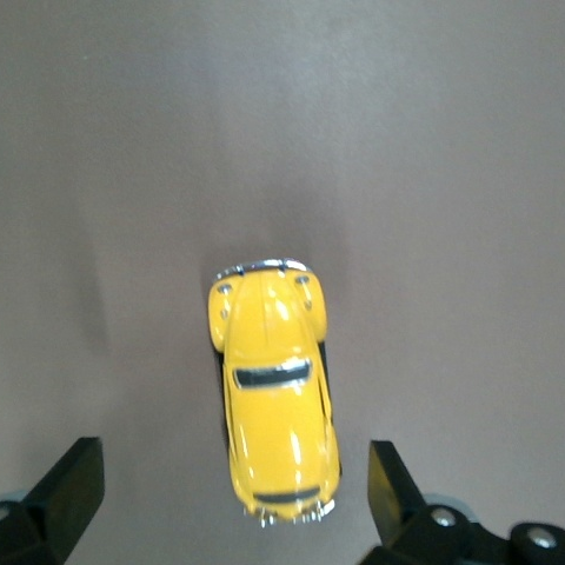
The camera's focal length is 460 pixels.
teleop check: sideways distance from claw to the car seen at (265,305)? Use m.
right: 0.009
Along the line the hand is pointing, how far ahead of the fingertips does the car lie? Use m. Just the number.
0.015
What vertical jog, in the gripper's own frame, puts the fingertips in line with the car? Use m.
up: 0.050
